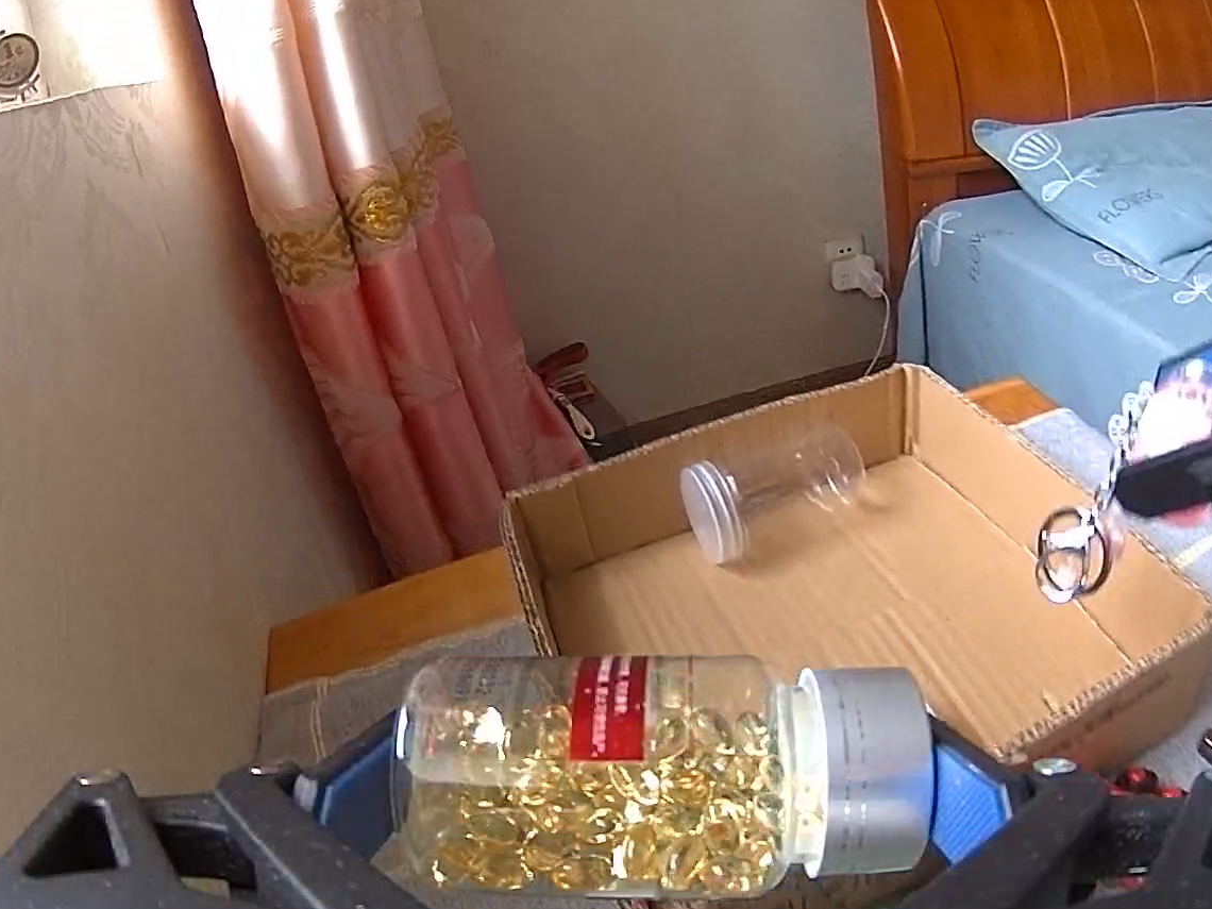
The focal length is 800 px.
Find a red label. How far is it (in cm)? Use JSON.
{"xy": [611, 685], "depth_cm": 13.0}
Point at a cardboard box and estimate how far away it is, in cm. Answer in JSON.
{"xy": [919, 579], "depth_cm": 39.3}
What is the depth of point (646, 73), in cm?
115.4
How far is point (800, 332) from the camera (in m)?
1.510
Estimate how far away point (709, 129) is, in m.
1.235
